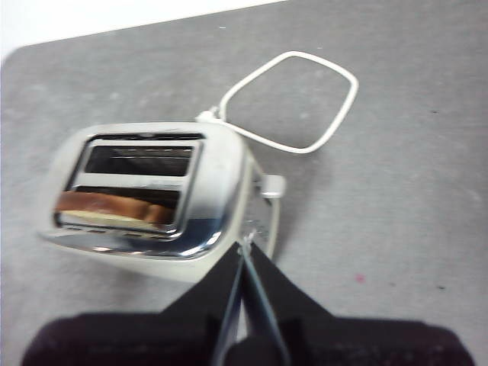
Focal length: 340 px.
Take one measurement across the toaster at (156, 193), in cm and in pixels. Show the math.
Real size ≈ 28.8 cm
Edges: (48, 174), (277, 216)
Apparent size = √((277 - 48)² + (216 - 174)²) = 233 px
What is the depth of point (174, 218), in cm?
33.6
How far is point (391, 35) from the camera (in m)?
0.576
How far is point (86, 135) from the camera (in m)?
0.426
